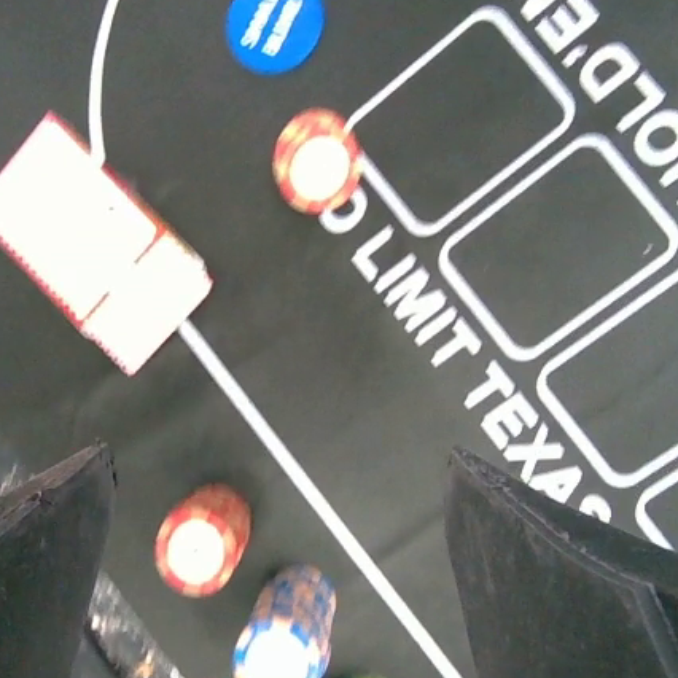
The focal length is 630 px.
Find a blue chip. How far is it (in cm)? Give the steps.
Pixel: (274, 24)
Opposite edges: (226, 31), (322, 31)
Size in pixels = 322 − 226 = 96 px
Physical size ≈ 4.9 cm
Depth = focal length × physical size / size in pixels = 630 × 4.9 / 96 = 32.2 cm
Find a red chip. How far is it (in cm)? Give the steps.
Pixel: (317, 156)
Opposite edges: (274, 161), (360, 161)
Size in pixels = 360 − 274 = 86 px
Physical size ≈ 4.2 cm
Depth = focal length × physical size / size in pixels = 630 × 4.2 / 86 = 30.8 cm
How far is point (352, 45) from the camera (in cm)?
31.1
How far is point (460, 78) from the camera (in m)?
0.303
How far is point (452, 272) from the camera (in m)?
0.312
